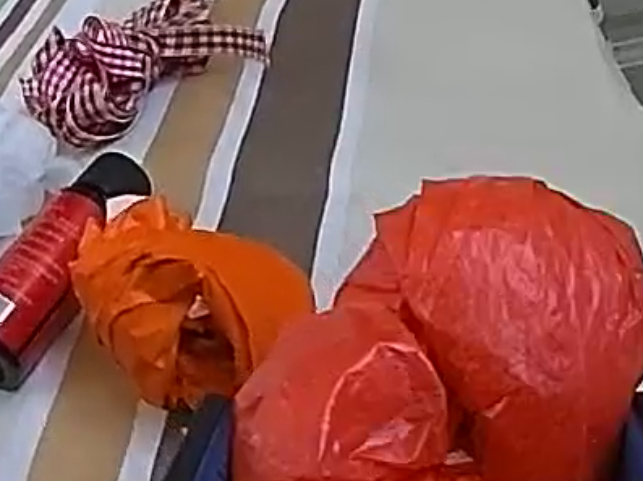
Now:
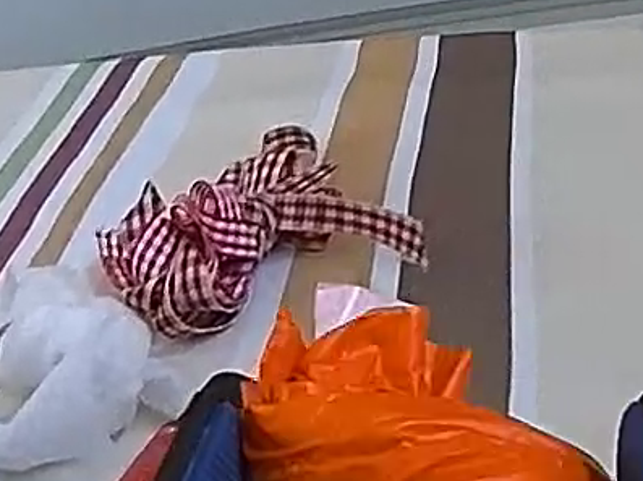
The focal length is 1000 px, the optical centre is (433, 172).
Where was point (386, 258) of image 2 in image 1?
[250, 69]
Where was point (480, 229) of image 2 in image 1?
[328, 39]
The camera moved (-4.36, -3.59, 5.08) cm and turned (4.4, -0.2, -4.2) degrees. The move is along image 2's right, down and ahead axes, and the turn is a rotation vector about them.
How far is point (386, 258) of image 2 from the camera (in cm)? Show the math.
Match in image 1: (250, 69)
Lens distortion: small
Without the rotation = (250, 69) rotated by (-4.4, 0.2, 4.2) degrees = (260, 133)
Disparity in x = 260 - 386 = -126 px
Pixels from centre = 260 - 433 = -173 px
Depth = (focal length × move right - pixels from centre × move ahead) / disparity = (1000 × (-4.36) - (-173) × 5.08) / (-126) = (-4360 - (-878.84)) / (-126) = -3481.16 / (-126) = 27.6 cm
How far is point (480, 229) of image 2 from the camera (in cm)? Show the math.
Match in image 1: (328, 39)
Lens distortion: small
Without the rotation = (328, 39) rotated by (-4.4, 0.2, 4.2) degrees = (339, 109)
Disparity in x = 339 - 480 = -141 px
Pixels from centre = 339 - 433 = -94 px
Depth = (focal length × move right - pixels from centre × move ahead) / disparity = (1000 × (-4.36) - (-94) × 5.08) / (-141) = (-4360 - (-477.52)) / (-141) = -3882.48 / (-141) = 27.5 cm
